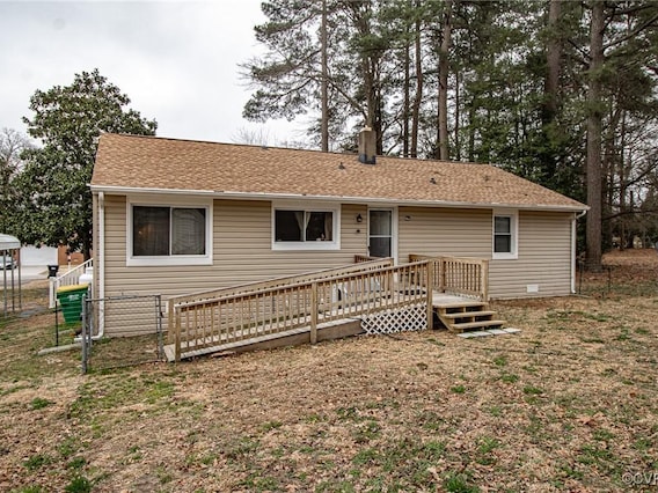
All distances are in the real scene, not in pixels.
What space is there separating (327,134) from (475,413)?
17729 millimetres

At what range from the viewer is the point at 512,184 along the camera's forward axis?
1309cm

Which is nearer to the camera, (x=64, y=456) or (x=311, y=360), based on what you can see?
(x=64, y=456)

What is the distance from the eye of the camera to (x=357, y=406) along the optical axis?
14.6 ft

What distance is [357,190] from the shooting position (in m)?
10.2

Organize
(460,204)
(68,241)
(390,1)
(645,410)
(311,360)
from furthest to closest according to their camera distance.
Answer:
(390,1), (68,241), (460,204), (311,360), (645,410)

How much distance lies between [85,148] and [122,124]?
5.37 feet

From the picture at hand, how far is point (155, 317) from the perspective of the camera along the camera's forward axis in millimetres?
8275

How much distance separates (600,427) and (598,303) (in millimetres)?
8139

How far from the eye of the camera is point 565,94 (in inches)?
738

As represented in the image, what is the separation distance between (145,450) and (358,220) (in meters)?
7.35

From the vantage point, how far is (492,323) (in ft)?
26.4

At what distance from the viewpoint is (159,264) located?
826 centimetres

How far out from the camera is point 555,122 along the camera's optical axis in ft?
55.4

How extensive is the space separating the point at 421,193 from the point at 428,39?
14.3 m

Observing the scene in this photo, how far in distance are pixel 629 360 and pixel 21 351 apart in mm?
9569

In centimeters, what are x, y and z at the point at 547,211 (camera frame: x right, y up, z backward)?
(621, 100, -1209)

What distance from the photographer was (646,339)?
714cm

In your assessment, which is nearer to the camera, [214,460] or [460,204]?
[214,460]

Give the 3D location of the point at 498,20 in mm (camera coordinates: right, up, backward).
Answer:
(8124, 10843, -20329)

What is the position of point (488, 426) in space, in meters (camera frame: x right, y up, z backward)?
(1.48, -1.68, -3.95)

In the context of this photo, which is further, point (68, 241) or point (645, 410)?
point (68, 241)

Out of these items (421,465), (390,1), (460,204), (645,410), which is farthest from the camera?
(390,1)
